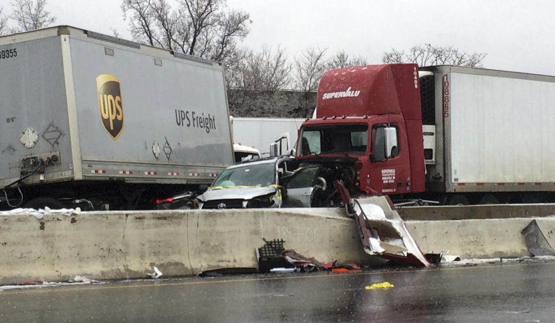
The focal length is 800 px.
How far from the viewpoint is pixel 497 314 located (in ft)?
25.4

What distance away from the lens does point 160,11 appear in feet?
179

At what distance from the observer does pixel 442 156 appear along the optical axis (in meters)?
20.4

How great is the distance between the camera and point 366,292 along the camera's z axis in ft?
30.8

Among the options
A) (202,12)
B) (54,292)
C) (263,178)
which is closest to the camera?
(54,292)

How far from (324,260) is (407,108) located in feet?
25.6

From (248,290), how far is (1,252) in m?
3.19

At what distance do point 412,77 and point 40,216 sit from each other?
36.5 ft

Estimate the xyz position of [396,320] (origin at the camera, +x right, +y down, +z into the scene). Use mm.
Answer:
(1102, 1472, 7398)

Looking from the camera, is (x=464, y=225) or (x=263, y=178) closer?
(x=464, y=225)

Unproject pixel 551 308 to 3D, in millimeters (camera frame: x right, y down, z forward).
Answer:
(2784, 1487, 8094)

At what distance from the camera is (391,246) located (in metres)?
11.9

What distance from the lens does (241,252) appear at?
11320 millimetres

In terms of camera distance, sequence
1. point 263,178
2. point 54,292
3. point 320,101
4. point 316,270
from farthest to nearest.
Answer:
point 320,101 > point 263,178 > point 316,270 > point 54,292

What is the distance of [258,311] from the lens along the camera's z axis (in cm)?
798

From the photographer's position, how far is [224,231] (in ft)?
36.8

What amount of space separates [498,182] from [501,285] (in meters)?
12.4

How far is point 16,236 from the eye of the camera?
10.1 meters

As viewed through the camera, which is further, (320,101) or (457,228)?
(320,101)

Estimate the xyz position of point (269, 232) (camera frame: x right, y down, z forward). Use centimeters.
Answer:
(-12, 102, 1148)

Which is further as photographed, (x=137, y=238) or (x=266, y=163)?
(x=266, y=163)

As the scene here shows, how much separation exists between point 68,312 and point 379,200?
20.2 feet

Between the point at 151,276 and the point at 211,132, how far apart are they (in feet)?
32.1
